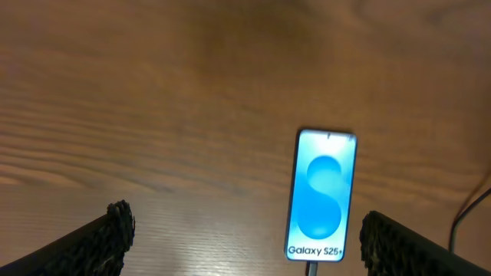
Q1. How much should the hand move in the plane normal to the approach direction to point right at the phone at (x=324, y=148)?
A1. 0.093 m to the right, 0.070 m down

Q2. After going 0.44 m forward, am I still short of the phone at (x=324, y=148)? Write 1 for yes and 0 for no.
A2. 0

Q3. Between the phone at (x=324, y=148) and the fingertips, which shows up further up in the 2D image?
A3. the phone at (x=324, y=148)

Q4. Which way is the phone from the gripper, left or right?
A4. right

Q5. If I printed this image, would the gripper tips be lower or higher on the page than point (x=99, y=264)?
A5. higher

